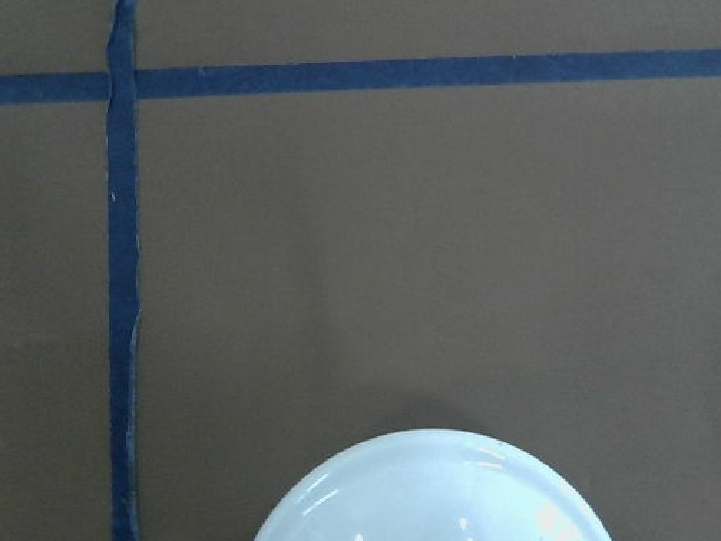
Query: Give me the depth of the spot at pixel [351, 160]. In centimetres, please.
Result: 21.3
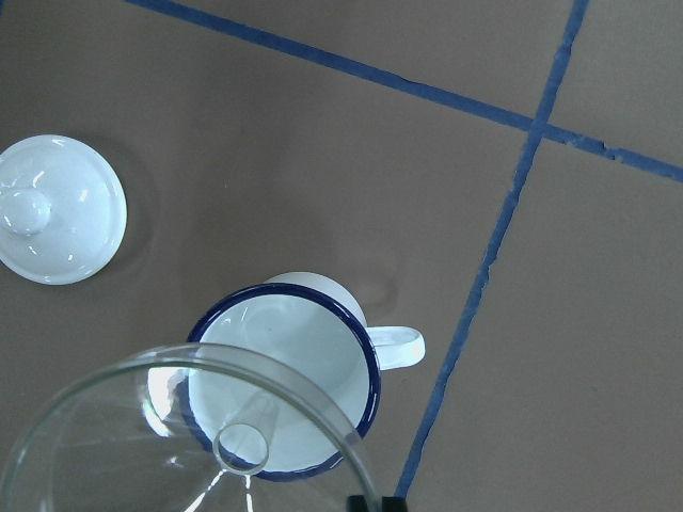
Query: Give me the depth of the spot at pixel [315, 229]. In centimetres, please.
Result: 35.9
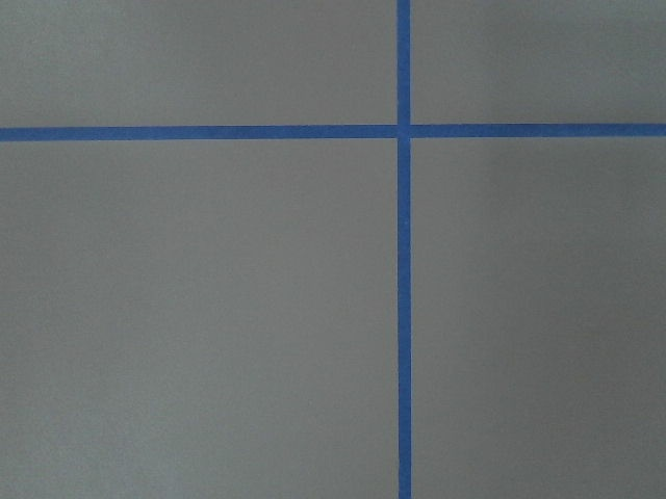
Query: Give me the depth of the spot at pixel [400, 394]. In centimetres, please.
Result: 35.9
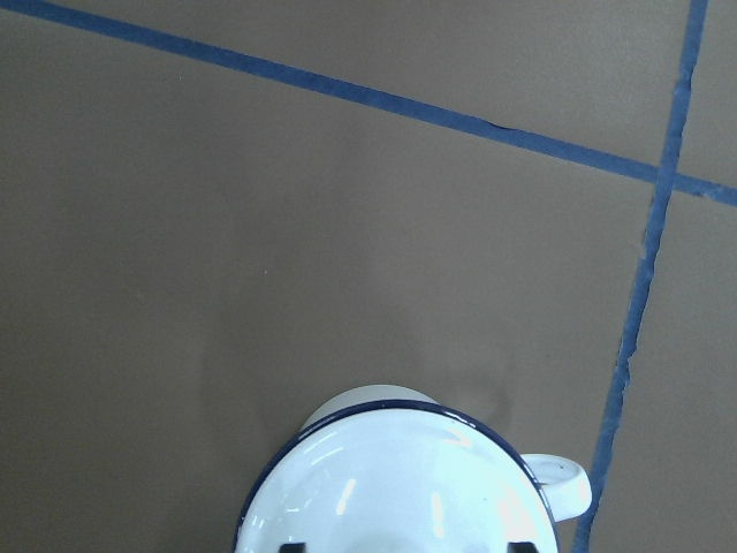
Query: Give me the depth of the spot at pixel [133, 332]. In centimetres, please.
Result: 27.7
